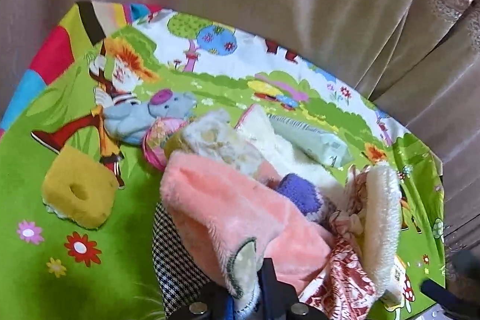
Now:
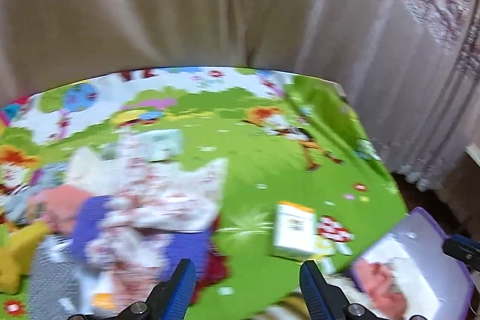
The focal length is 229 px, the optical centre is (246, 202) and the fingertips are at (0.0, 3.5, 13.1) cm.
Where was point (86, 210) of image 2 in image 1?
[298, 194]
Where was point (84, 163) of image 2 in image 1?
[263, 127]
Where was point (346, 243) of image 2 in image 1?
[409, 302]
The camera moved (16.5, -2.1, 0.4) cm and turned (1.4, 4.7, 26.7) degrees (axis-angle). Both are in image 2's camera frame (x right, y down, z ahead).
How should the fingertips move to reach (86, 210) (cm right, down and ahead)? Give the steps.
Same point in image 1: (298, 194)
Lens distortion: too large to triangulate
Depth by eye ≈ 17.9 cm
Right of the camera ≈ -15.2 cm
Down from the camera ≈ 0.7 cm
From the fingertips = (right, down, depth) - fingertips = (-15.2, 0.7, 17.9) - (0.0, 3.5, 13.1) = (-15.2, -2.8, 4.8) cm
Between the fingers? no
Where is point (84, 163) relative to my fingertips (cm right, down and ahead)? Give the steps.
Same point in image 1: (263, 127)
Lens distortion: too large to triangulate
Depth by eye ≈ 23.4 cm
Right of the camera ≈ -20.5 cm
Down from the camera ≈ -4.9 cm
From the fingertips = (right, down, depth) - fingertips = (-20.5, -4.9, 23.4) - (0.0, 3.5, 13.1) = (-20.5, -8.4, 10.3) cm
Between the fingers? no
